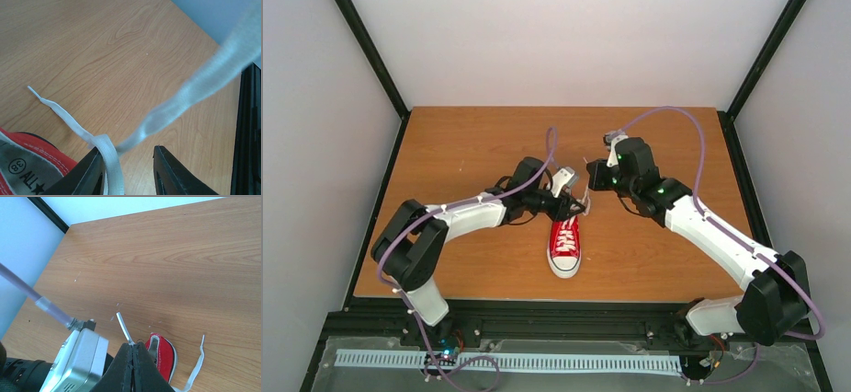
Query: How far does the camera sit from point (171,290)? Give it in cm. Digits only.
Result: 35.7
Query: depth of point (87,275)
Give it in cm. Digits only.
Result: 51.1
Query: Give the depth of point (94,205) relative to the camera. Give it in cm. Digits only.
Result: 59.2
Query: Could you work out the distance between point (234,324) and point (235,209)? Give it in cm. Digits only.
Result: 28.9
Query: Between point (171,290) and point (87,275), how far is it? Give it in cm. Digits only.
Result: 28.2
